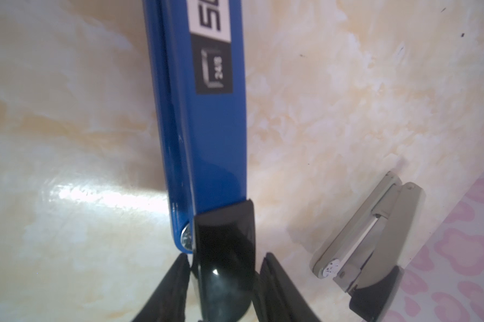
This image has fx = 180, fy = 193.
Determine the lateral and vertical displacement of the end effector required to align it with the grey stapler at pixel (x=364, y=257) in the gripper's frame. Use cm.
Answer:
16.4 to the right and 10.2 down
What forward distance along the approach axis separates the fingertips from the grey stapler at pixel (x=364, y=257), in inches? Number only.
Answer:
3.1
